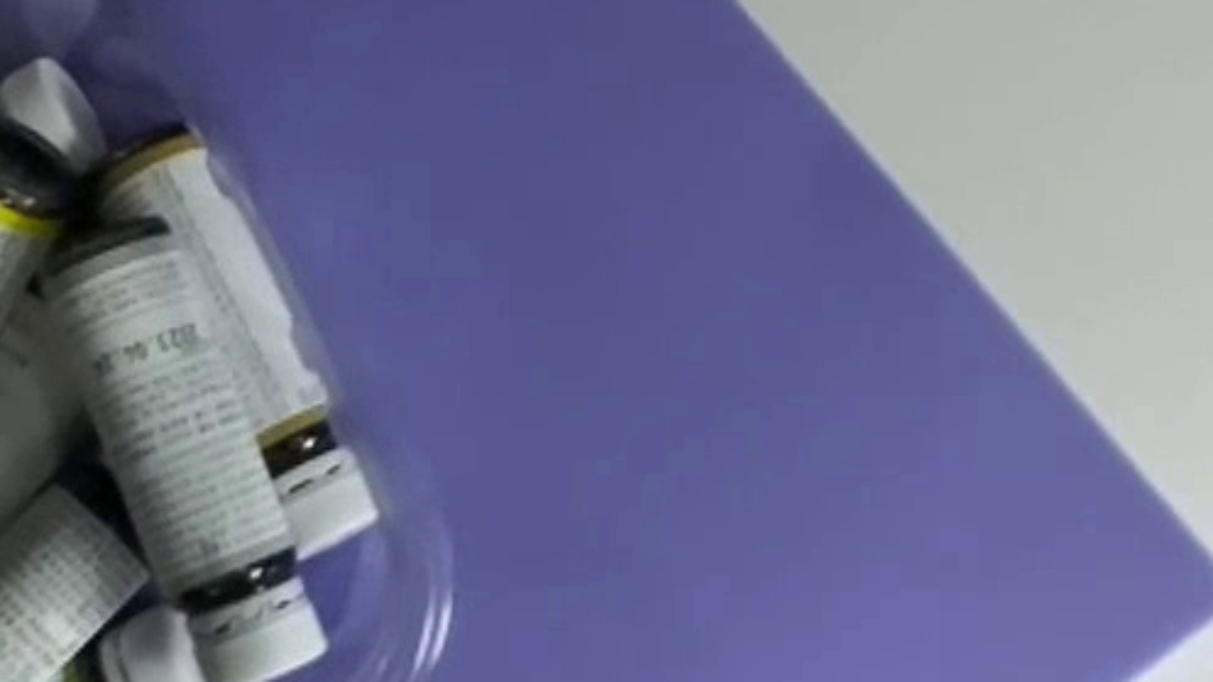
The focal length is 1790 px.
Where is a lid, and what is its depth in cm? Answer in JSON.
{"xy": [260, 636], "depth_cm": 30.1}
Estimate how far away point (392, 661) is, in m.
0.334
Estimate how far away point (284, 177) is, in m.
0.330
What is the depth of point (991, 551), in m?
0.308
